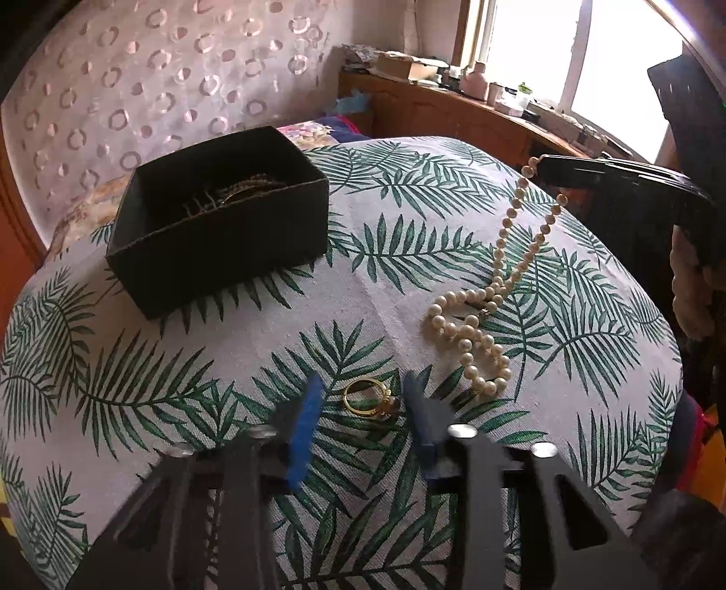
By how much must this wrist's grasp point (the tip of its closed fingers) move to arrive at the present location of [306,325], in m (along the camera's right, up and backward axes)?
(-0.030, 0.026, -0.017)

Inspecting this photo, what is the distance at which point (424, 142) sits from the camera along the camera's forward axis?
338 millimetres

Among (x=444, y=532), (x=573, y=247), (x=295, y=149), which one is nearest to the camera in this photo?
(x=444, y=532)

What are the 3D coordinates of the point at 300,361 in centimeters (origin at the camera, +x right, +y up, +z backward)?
(-3.1, -2.6, -13.5)

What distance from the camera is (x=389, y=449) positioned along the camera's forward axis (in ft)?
0.373

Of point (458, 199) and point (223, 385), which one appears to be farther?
point (458, 199)

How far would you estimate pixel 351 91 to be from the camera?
1575mm

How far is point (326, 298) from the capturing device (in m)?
0.160

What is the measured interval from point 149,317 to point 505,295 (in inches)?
9.06

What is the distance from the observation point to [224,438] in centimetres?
10.7

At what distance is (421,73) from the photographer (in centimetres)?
119.4

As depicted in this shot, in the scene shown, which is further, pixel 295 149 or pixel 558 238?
pixel 558 238

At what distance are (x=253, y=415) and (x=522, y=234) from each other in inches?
10.14

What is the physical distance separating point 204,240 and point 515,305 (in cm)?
19.3

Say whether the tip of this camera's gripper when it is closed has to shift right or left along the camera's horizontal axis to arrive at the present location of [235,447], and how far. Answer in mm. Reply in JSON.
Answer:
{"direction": "left", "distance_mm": 36}

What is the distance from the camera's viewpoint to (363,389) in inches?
5.12

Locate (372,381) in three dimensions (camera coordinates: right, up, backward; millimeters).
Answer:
(5, -35, -133)

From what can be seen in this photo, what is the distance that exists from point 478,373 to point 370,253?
10.4cm

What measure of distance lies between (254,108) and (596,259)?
81.13 inches

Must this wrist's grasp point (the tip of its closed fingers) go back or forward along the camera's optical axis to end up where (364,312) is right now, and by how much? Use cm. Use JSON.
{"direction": "forward", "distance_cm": 2.6}

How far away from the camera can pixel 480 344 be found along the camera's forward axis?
0.486ft

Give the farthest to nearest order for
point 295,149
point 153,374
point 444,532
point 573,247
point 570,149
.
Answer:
point 570,149
point 573,247
point 295,149
point 153,374
point 444,532

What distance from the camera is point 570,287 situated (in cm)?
19.2

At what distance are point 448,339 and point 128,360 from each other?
0.190 metres

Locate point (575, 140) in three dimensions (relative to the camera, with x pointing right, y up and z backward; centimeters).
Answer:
(107.7, 85.8, -90.6)

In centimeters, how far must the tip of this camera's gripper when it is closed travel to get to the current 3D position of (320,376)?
2.1

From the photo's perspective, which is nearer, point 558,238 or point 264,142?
point 264,142
